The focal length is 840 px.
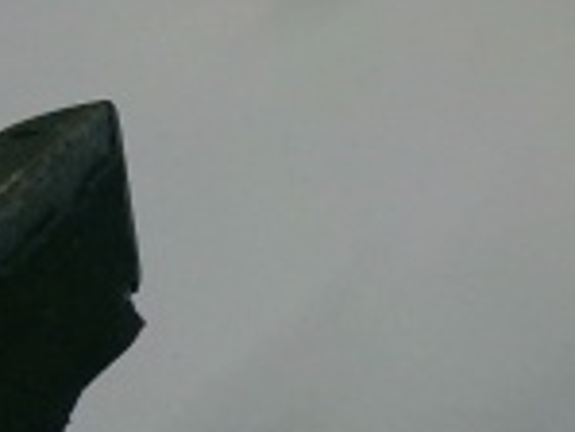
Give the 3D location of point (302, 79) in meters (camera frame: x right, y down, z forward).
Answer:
(0.005, -0.039, 0.238)

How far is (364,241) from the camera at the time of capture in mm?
188

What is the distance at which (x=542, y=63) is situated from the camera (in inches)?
8.40

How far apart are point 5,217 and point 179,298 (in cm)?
11.3

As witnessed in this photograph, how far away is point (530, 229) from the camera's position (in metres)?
0.176

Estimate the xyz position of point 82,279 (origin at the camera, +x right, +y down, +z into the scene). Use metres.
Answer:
(-0.021, 0.007, 0.093)

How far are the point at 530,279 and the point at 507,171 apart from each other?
33mm

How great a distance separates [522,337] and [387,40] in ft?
0.367

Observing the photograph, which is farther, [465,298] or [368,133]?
[368,133]

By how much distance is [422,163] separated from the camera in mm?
200

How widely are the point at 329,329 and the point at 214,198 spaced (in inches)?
2.17

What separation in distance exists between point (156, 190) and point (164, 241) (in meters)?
0.019

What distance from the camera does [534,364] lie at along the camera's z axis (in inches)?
6.04

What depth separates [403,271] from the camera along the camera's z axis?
0.179 meters

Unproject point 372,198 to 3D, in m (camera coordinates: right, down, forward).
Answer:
(0.021, -0.004, 0.197)

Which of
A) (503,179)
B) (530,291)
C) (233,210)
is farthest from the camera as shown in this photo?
(233,210)

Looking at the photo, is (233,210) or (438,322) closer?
(438,322)

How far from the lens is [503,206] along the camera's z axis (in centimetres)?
18.3

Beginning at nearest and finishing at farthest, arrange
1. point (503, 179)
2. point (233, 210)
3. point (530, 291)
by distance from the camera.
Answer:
point (530, 291) < point (503, 179) < point (233, 210)

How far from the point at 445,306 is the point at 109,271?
3.47 inches

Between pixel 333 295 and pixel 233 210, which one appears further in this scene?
pixel 233 210

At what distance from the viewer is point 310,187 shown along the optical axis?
0.677ft

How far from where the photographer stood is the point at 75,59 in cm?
28.1
